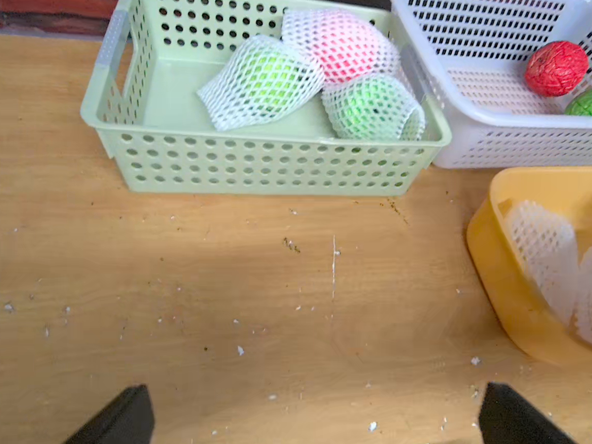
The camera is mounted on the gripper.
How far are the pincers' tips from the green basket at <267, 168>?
8.7 inches
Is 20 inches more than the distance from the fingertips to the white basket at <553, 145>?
Yes
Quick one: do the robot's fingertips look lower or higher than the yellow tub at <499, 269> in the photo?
Lower
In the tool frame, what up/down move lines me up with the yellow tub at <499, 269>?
3.5 inches down
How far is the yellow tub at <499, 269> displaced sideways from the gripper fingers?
6.3 inches right
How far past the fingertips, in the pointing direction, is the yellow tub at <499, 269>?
7.0 inches
